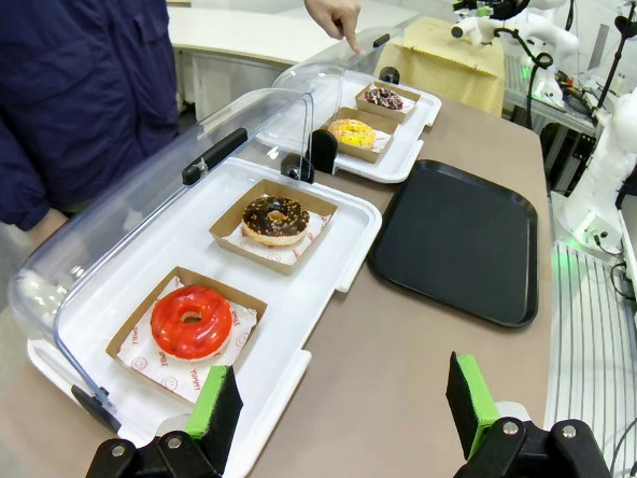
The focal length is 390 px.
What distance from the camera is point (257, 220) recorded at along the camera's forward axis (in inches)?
21.03

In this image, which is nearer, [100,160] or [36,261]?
[36,261]

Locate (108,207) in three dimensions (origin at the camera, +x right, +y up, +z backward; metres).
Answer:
(-0.192, 0.031, -0.319)

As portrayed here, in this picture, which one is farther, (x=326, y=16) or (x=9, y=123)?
(x=326, y=16)

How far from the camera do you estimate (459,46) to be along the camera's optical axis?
5.547ft

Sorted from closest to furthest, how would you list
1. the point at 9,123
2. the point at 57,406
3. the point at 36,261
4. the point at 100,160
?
the point at 36,261 → the point at 57,406 → the point at 9,123 → the point at 100,160

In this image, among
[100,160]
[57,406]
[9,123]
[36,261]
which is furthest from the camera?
[100,160]

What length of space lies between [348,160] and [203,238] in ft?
1.038

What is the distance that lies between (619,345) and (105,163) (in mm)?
1055

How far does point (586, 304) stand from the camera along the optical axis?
71.1 centimetres

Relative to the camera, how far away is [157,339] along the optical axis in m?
0.388

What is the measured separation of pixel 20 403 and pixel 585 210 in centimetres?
118.1

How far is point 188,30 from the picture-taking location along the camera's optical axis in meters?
1.172

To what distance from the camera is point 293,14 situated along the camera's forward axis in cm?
151.4

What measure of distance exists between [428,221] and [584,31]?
101.37 inches

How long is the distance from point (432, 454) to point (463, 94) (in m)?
1.608

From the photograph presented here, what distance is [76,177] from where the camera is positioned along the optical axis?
1.757 feet

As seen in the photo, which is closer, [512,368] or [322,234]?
[512,368]

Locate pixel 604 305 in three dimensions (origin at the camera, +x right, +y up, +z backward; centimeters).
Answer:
(65.4, -14.0, -71.2)

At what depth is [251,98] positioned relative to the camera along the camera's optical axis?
18.67 inches

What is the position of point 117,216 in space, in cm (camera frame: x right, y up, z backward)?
(-17.4, 2.1, -30.7)

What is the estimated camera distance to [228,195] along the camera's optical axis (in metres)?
0.614

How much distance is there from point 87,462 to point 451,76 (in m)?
1.770
